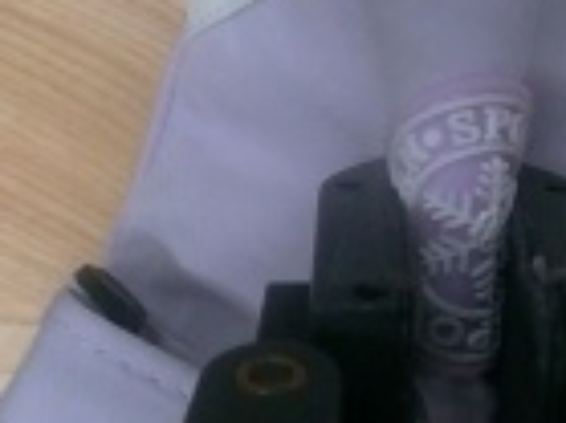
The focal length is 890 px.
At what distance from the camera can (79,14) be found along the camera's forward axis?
19.0 cm

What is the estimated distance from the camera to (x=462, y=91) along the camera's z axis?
8.2 centimetres

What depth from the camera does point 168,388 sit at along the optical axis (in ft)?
0.32

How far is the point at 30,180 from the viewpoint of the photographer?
18.8 centimetres

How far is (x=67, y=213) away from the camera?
18.5 centimetres

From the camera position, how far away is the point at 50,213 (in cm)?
18.6

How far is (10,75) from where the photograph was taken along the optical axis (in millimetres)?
192

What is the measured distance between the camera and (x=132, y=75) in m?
0.19
